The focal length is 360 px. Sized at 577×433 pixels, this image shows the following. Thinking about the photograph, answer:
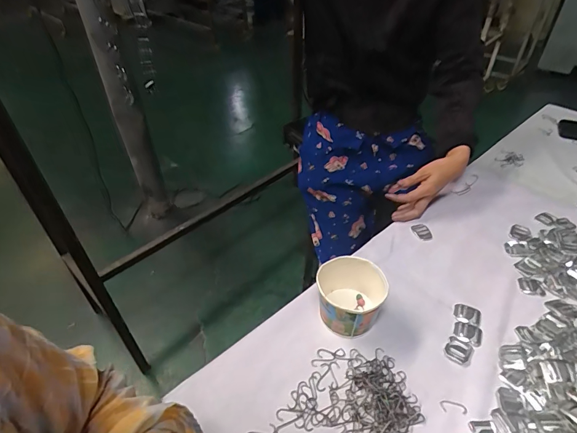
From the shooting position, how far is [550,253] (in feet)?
1.970

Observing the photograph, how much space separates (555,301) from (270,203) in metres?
1.524

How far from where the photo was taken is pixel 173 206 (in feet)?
6.381

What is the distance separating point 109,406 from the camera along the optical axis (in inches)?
12.39

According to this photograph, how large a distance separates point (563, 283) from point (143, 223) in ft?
6.066

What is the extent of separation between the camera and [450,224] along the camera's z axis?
26.45 inches

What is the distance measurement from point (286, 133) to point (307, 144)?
729mm

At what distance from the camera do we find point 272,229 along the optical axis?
1.750 metres

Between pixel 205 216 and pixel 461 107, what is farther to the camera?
pixel 205 216

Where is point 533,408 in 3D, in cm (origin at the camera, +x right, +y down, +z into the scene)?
(28.6, 22.4, 42.5)

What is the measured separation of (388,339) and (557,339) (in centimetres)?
22.1

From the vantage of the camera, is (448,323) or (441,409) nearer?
(441,409)

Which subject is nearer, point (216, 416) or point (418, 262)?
point (216, 416)

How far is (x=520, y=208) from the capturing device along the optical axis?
0.693 m

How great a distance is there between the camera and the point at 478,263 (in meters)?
0.601

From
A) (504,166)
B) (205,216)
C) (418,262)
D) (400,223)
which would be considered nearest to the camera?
(418,262)

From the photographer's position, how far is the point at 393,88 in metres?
0.920

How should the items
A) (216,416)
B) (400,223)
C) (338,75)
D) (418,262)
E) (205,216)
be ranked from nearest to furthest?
1. (216,416)
2. (418,262)
3. (400,223)
4. (338,75)
5. (205,216)

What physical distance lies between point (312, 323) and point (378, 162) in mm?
556

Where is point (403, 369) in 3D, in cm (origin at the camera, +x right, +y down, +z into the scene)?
(14.8, 19.7, 46.9)

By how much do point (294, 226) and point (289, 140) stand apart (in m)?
0.402

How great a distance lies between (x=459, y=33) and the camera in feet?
2.588

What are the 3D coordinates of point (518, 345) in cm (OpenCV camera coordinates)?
(30.4, 17.0, 48.1)
